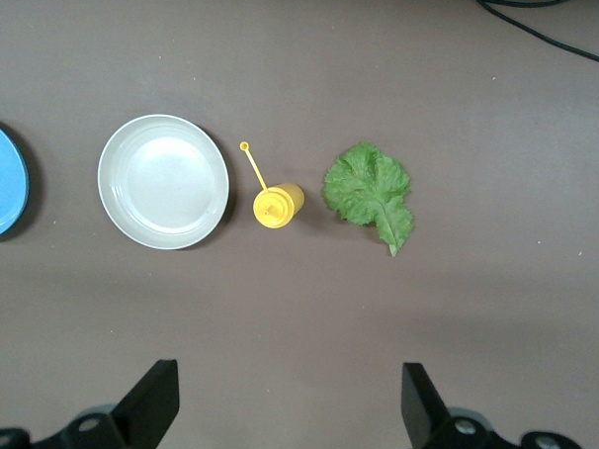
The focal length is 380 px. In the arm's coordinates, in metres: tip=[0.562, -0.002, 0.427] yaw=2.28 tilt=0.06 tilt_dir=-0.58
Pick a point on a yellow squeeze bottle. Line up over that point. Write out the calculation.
Yellow squeeze bottle: pixel (277, 205)
Going straight down, the gripper lands at: (324, 234)
Error right in the image ≈ -0.049 m
Error up in the image ≈ 0.054 m
Image right, in the arm's axes = (cos(yaw), sin(yaw)) = (cos(2.28), sin(2.28)) = (-0.651, 0.759)
Image up, in the arm's axes = (-sin(yaw), cos(yaw)) = (-0.759, -0.651)
Move = error right · image right + error up · image up = -0.049 · (-0.651, 0.759) + 0.054 · (-0.759, -0.651) = (-0.009, -0.072) m
New position = tip + move = (0.562, -0.002) + (-0.009, -0.072) = (0.553, -0.074) m
Length of the move = √((-0.009)² + (-0.072)²) = 0.073 m
Lined up before the move (within 0.02 m)? 0.073 ≥ 0.02, so no
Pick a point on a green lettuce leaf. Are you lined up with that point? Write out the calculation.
Green lettuce leaf: pixel (372, 191)
Going straight down, the gripper lands at: (324, 234)
Error right in the image ≈ 0.070 m
Error up in the image ≈ 0.065 m
Image right, in the arm's axes = (cos(yaw), sin(yaw)) = (cos(2.28), sin(2.28)) = (-0.651, 0.759)
Image up, in the arm's axes = (-sin(yaw), cos(yaw)) = (-0.759, -0.651)
Move = error right · image right + error up · image up = 0.070 · (-0.651, 0.759) + 0.065 · (-0.759, -0.651) = (-0.095, 0.011) m
New position = tip + move = (0.562, -0.002) + (-0.095, 0.011) = (0.467, 0.009) m
Length of the move = √((-0.095)² + 0.011²) = 0.096 m
Lined up (within 0.02 m)? 0.096 ≥ 0.02, so no
